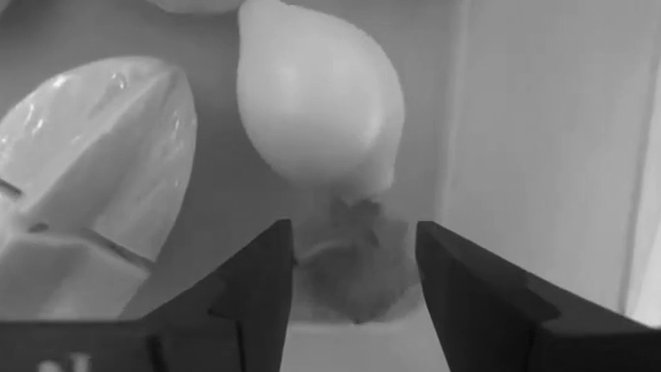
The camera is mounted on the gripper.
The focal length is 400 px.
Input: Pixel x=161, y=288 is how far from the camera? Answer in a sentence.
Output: Looking through the camera, pixel x=161, y=288 is about 13.5 centimetres away.
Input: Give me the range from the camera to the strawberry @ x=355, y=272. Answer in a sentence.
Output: The distance from the camera to the strawberry @ x=355, y=272 comes out to 12.8 centimetres.
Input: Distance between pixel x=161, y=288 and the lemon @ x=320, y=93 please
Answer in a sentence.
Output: The 3D distance between pixel x=161, y=288 and the lemon @ x=320, y=93 comes to 8.8 centimetres.
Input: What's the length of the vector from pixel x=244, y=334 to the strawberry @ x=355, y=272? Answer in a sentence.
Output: The segment joining pixel x=244, y=334 and the strawberry @ x=355, y=272 has a length of 6.4 centimetres.
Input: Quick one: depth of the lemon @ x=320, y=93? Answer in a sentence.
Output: Looking through the camera, the lemon @ x=320, y=93 is about 10.1 centimetres away.
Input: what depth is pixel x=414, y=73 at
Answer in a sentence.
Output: From the lens, pixel x=414, y=73 is about 14.9 centimetres away.
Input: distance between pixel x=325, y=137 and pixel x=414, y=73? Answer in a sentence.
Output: Between pixel x=325, y=137 and pixel x=414, y=73, the distance is 6.2 centimetres.
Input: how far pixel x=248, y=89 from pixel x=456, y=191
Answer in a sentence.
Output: The direct distance between pixel x=248, y=89 and pixel x=456, y=191 works out to 9.4 centimetres.
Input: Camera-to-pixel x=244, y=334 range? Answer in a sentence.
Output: Measured from the camera, pixel x=244, y=334 is 6.8 centimetres away.
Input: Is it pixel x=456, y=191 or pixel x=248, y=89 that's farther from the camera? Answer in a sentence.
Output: Ranking pixel x=456, y=191 and pixel x=248, y=89 by depth, the farther comes out as pixel x=456, y=191.
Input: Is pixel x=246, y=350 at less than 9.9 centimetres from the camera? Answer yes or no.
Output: Yes.
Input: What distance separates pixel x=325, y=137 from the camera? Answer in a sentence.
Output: Along the camera's viewing axis, pixel x=325, y=137 is 10.5 centimetres out.
